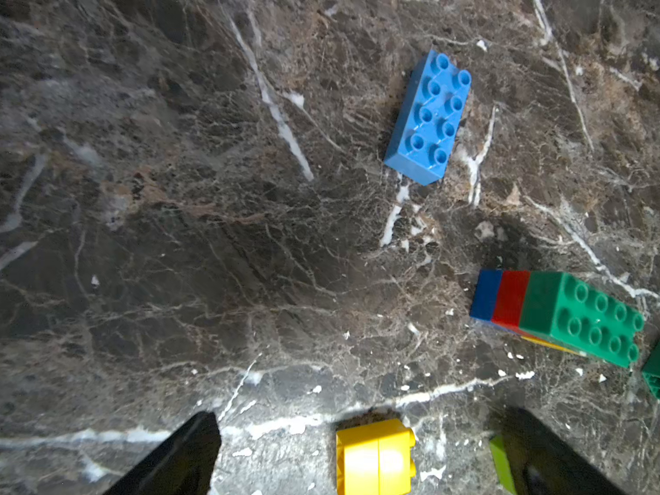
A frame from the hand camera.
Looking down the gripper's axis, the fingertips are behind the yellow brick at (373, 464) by 3cm.
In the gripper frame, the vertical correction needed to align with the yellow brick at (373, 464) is 7cm down.
